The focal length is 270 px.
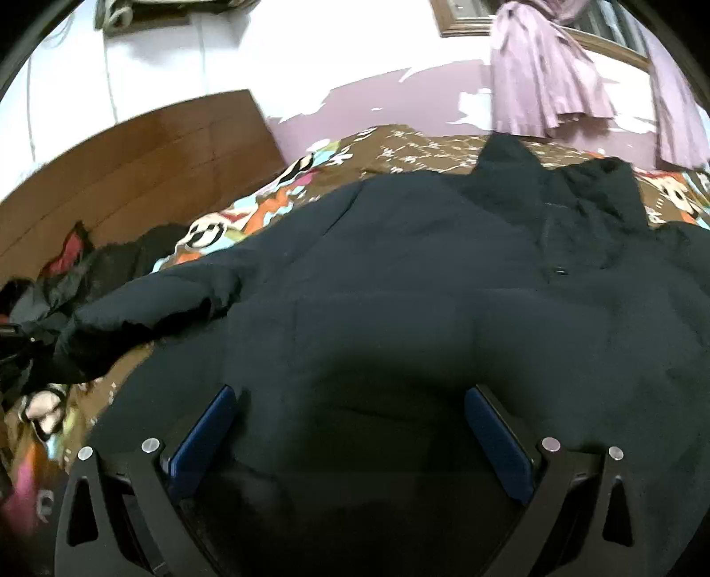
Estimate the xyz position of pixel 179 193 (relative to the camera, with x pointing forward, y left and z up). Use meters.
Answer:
(0.724, 0.576, 0.386)

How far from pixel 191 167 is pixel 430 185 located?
900mm

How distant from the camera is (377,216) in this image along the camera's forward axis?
0.209 m

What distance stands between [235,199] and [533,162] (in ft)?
3.307

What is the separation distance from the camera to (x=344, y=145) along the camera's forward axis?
74.8 cm

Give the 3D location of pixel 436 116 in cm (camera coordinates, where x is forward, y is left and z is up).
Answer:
(79.8, -31.9, 72.1)

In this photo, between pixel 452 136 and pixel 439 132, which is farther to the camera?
pixel 439 132

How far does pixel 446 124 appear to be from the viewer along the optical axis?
805 millimetres

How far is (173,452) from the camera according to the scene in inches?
2.42

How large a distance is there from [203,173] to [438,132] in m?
0.883

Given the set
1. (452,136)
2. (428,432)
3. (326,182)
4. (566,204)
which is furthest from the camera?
(452,136)

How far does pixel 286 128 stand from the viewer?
3.481 ft

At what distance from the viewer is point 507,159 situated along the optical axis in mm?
213

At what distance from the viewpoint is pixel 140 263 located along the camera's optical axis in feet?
1.504

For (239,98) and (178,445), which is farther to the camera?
(239,98)

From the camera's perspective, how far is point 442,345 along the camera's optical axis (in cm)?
11.7

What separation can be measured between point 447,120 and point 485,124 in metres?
0.144

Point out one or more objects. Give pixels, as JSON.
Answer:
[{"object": "purple curtains", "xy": [546, 75]}, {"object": "wooden headboard", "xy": [133, 164]}, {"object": "dark padded jacket", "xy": [422, 275]}]
